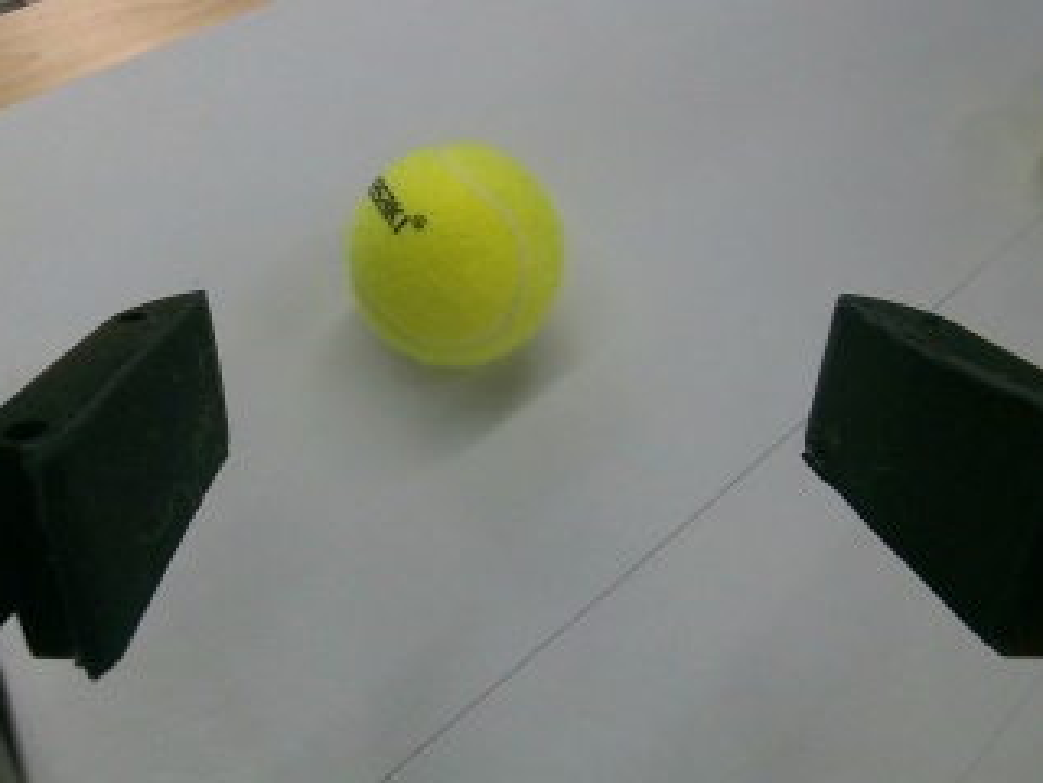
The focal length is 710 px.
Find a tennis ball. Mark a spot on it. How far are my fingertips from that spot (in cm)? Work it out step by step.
Where the fingertips would meet: pixel (503, 361), depth ≈ 10.8 cm
Tennis ball: pixel (454, 236), depth ≈ 18.7 cm
Forward = object depth − fingertip depth = 18.7 − 10.8 = 7.9 cm
Right of the fingertips ≈ -0.9 cm
Down from the fingertips ≈ -3.6 cm
Distance = √(forward² + right² + down²) = √(7.9² + (-0.9)² + (-3.6)²) = 8.7 cm
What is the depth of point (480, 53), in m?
0.32
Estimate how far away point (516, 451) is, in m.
0.22
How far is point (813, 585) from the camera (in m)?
0.20
